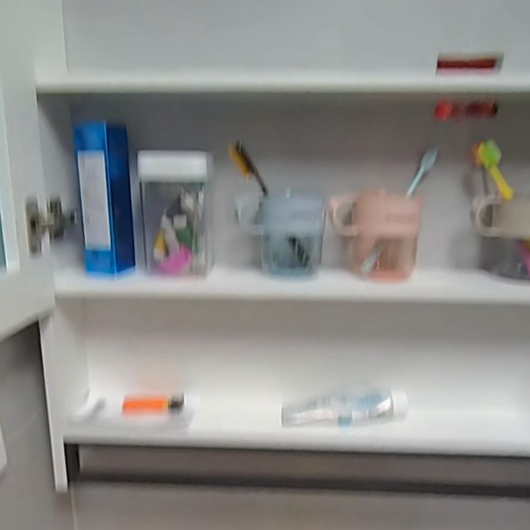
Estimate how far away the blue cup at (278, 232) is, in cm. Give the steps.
Edge pixels: (234, 211), (325, 211)
Real size ~ 12.0 cm
Size in pixels = 325 - 234 = 91 px
Focal length ~ 450 px
Distance from the camera = focal length * real size / size in pixels = 450 * 12.0 / 91 = 59.3 cm
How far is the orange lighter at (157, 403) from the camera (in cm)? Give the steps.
Edge pixels: (122, 404), (184, 403)
Real size ~ 8.6 cm
Size in pixels = sqrt((184 - 122)**2 + (404 - 403)**2) = 62 px
Distance from the camera = focal length * real size / size in pixels = 450 * 8.6 / 62 = 62.4 cm
